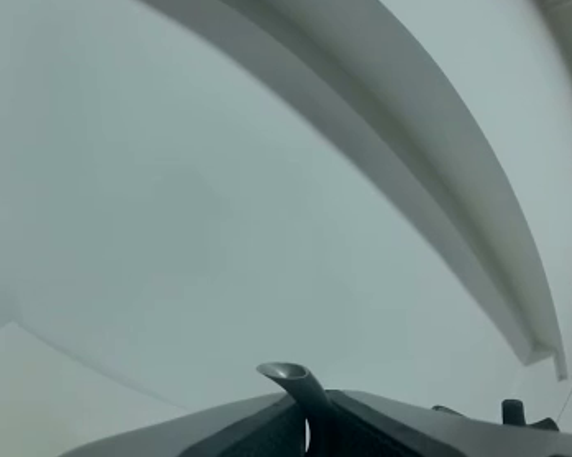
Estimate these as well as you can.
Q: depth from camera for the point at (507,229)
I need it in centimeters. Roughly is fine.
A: The range from the camera to the point at (507,229) is 53 centimeters.
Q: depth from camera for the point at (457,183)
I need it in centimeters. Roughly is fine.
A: The range from the camera to the point at (457,183) is 55 centimeters.
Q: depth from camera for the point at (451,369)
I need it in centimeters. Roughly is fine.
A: The range from the camera to the point at (451,369) is 60 centimeters.
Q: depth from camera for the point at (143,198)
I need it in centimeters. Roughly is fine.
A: The range from the camera to the point at (143,198) is 37 centimeters.
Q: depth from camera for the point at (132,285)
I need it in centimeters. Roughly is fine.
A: The range from the camera to the point at (132,285) is 36 centimeters.
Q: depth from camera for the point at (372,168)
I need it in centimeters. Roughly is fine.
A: The range from the camera to the point at (372,168) is 51 centimeters.
